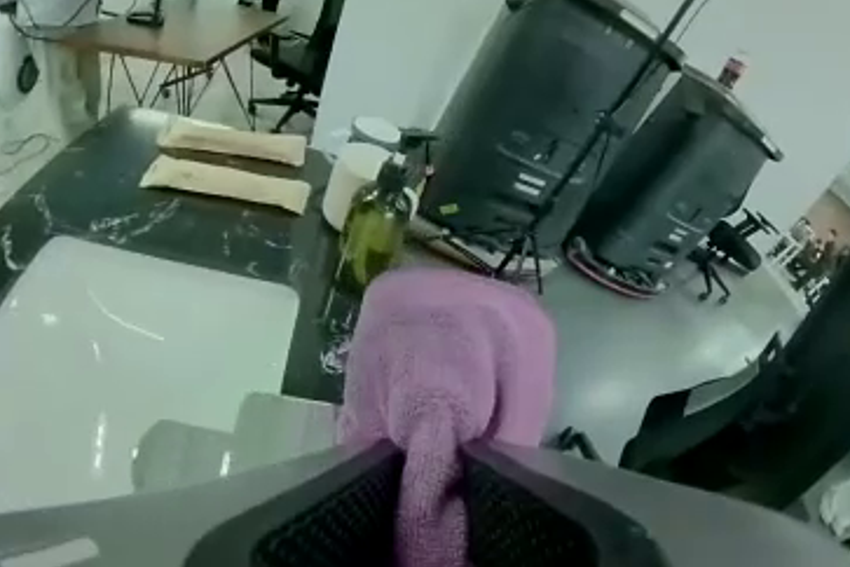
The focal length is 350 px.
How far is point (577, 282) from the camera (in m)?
1.650
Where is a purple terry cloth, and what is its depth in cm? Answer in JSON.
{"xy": [455, 352], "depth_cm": 11.1}
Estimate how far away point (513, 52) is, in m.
0.934
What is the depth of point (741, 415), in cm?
44.1
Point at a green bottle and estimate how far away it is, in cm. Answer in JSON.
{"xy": [382, 207], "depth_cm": 32.7}
